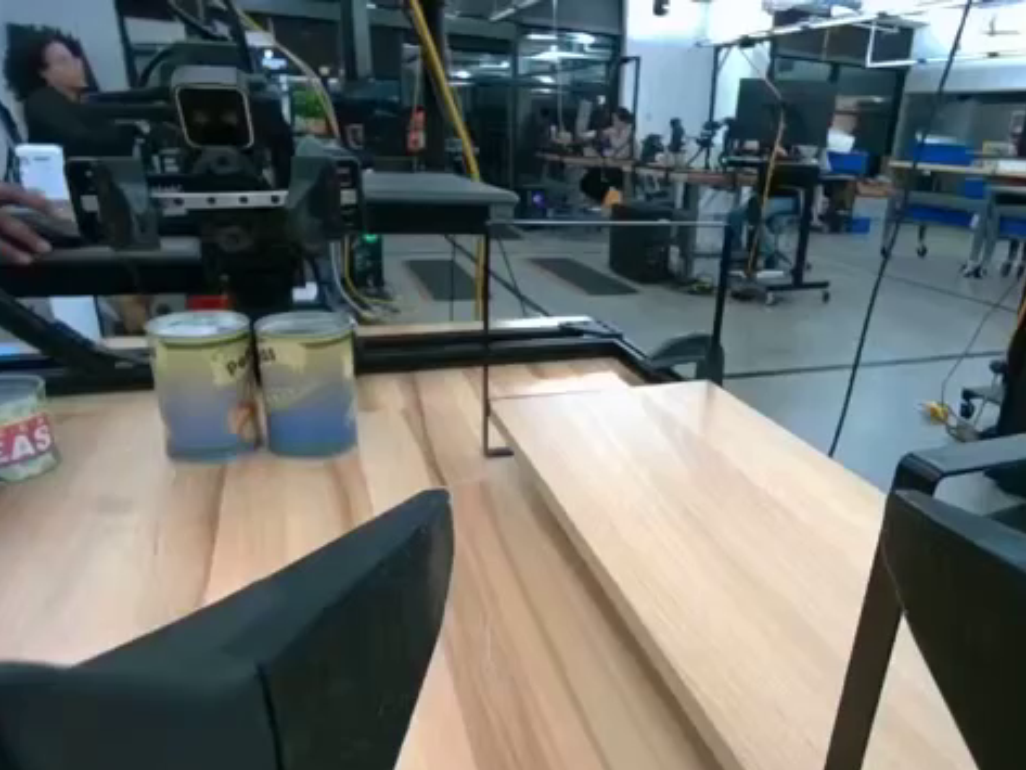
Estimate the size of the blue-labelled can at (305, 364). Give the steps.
Actual size ≈ 10.7 cm
Edge pixels: (303, 312), (309, 455)
Apparent size = √((309 − 303)² + (455 − 312)²) = 143 px
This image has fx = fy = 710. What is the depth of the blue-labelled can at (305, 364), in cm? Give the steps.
Distance from the camera = focal length × actual size ÷ apparent size = 710 × 10.7 ÷ 143 = 53.1 cm
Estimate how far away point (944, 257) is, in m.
5.630
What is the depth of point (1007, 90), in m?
4.461
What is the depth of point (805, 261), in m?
4.946
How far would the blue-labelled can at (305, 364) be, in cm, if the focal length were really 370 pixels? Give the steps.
Distance from the camera = focal length × actual size ÷ apparent size = 370 × 10.7 ÷ 143 = 27.7 cm
